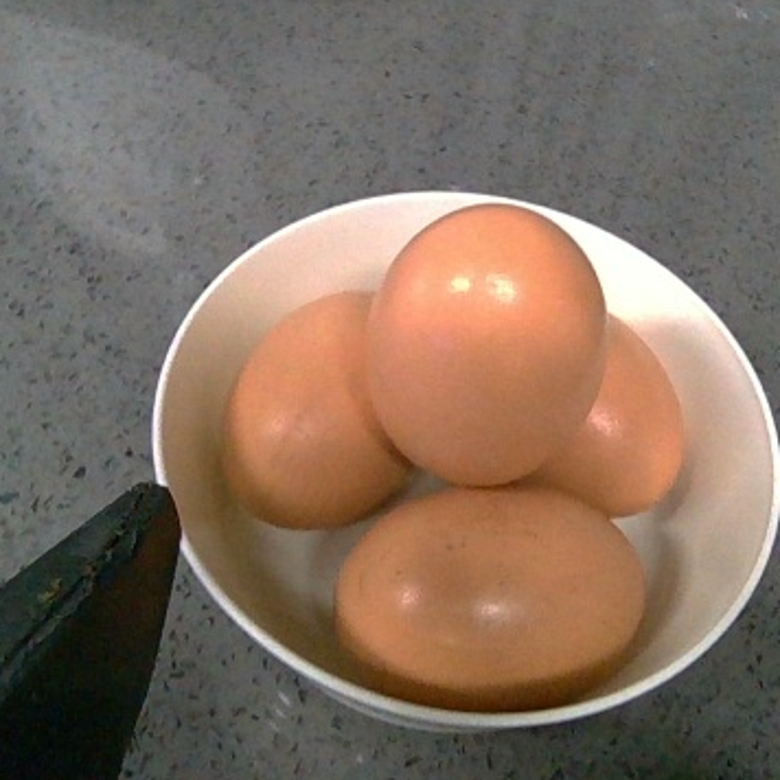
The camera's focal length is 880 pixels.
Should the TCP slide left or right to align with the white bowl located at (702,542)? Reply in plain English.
In the photo, the white bowl located at (702,542) is found to the right of the gripper.

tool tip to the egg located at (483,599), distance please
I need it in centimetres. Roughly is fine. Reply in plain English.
From the fingertips, the distance to the egg located at (483,599) comes to 5 centimetres.

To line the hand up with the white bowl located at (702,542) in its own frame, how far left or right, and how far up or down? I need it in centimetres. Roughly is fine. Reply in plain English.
The in-plane displacement from the gripper axis to the white bowl located at (702,542) amounts to 4 centimetres to the right and 5 centimetres down.

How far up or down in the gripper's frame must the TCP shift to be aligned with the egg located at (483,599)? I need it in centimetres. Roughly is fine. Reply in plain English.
In the tool frame, the vertical correction needed to align with the egg located at (483,599) is 4 centimetres down.

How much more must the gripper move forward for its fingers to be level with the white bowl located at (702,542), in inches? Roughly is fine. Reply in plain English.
The fingertips would draw even with the white bowl located at (702,542) after a forward move of 2 inches.

